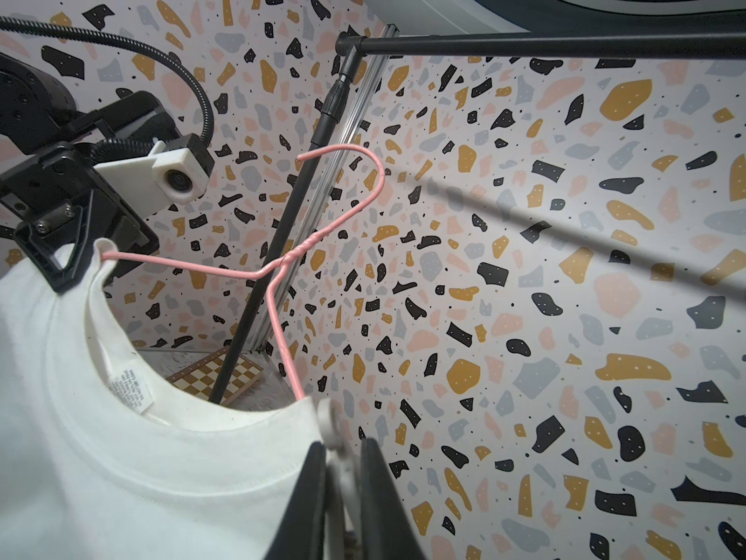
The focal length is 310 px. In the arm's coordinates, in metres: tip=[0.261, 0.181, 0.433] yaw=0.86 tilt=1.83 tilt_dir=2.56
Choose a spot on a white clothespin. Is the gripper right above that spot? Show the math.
White clothespin: pixel (330, 421)
Where the gripper would land: (346, 457)
Offset right in the image ≈ -0.008 m
Offset up in the image ≈ 0.003 m
Image right, in the arm's axes = (cos(yaw), sin(yaw)) = (cos(0.86), sin(0.86)) = (0.652, 0.758)
Image up, in the arm's axes = (-sin(yaw), cos(yaw)) = (-0.758, 0.652)
Move = offset right × image right + offset up × image up = -0.008 × (0.652, 0.758) + 0.003 × (-0.758, 0.652) = (-0.007, -0.004) m
Goal = tip + move = (0.261, 0.181) + (-0.007, -0.004) = (0.254, 0.177) m
Distance to move = √((-0.007)² + (-0.004)²) = 0.008 m
Lined up (within 0.02 m)? 0.008 < 0.02, so yes
